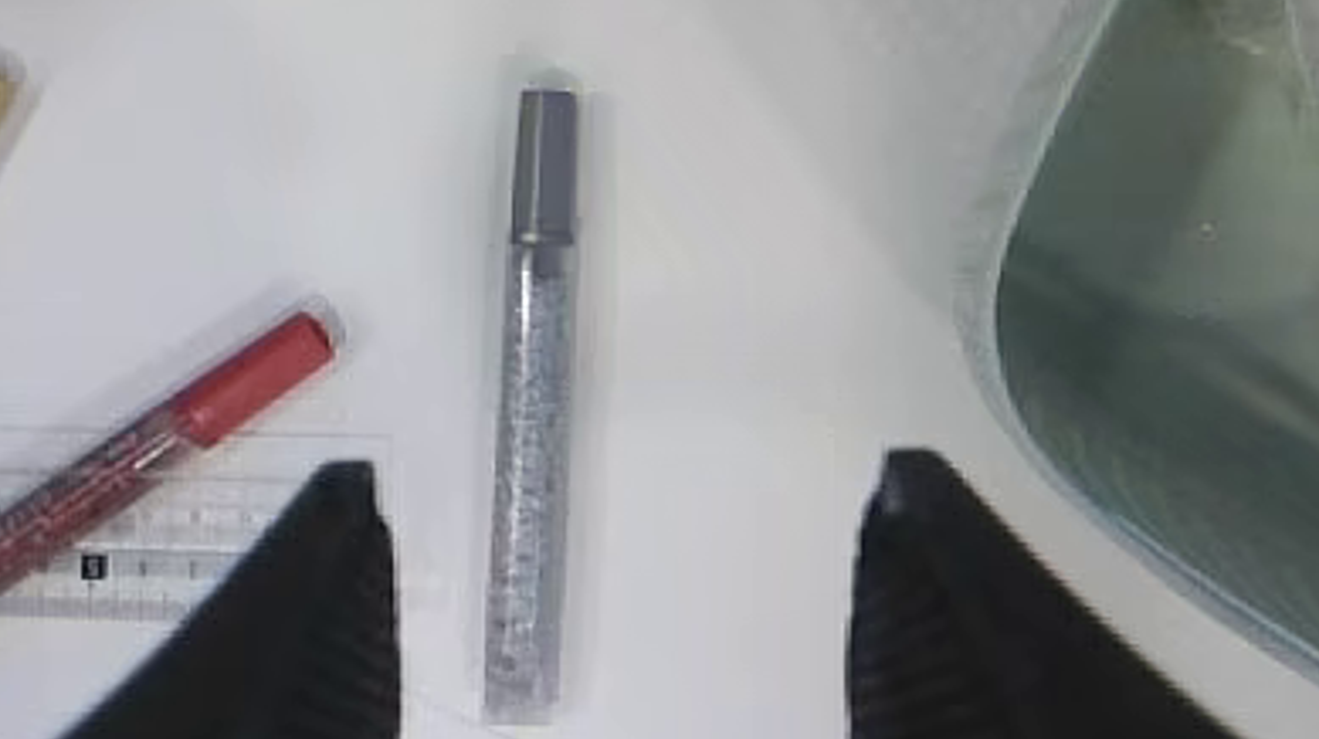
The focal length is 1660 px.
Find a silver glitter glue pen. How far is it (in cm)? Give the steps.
Pixel: (523, 666)
Opposite edges: (520, 724), (544, 91)
Size in pixels = √((544 - 520)² + (724 - 91)²) = 633 px
True size ≈ 12.9 cm
Depth = focal length × true size / size in pixels = 1660 × 12.9 / 633 = 33.8 cm
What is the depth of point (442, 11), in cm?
35.5
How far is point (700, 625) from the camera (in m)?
0.345
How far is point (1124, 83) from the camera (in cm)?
34.3
